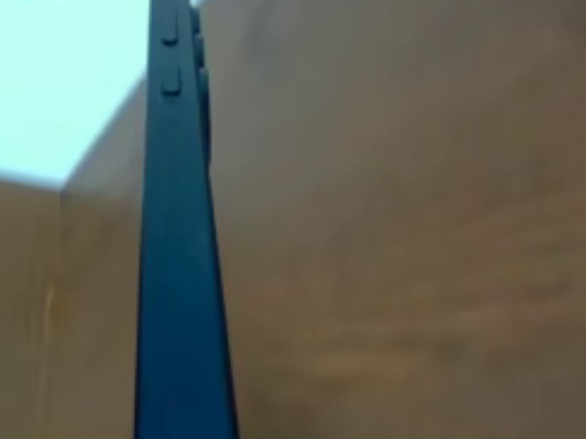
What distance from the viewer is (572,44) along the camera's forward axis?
0.306 metres

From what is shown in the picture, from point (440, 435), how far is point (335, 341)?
8.8 centimetres

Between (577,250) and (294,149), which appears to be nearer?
(577,250)

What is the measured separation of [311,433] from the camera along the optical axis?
406 millimetres

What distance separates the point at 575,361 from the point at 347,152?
0.178m

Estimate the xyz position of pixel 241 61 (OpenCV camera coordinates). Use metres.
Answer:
(-0.038, -0.110, 0.558)

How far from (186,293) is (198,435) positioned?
0.020m

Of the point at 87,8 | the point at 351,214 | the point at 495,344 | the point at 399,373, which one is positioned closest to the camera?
the point at 495,344

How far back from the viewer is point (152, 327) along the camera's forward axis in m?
0.086

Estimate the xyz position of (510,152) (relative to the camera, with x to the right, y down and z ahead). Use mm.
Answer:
(83, -25, 323)

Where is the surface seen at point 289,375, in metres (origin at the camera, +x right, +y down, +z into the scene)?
(-0.003, 0.087, 0.434)

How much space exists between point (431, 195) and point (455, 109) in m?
0.038

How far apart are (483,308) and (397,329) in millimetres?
52

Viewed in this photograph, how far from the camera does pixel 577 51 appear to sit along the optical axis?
0.996 feet

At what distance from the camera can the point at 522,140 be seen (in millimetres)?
319

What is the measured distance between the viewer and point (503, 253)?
1.039 feet

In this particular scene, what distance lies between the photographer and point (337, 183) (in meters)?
0.426

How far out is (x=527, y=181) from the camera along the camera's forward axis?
31.3 centimetres

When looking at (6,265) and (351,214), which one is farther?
(6,265)

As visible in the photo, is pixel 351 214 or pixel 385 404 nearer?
pixel 385 404

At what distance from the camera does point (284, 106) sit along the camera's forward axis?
0.493 m

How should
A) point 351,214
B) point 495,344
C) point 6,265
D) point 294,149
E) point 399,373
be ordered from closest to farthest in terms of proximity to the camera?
point 495,344
point 399,373
point 351,214
point 294,149
point 6,265

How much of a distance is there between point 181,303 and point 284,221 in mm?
379
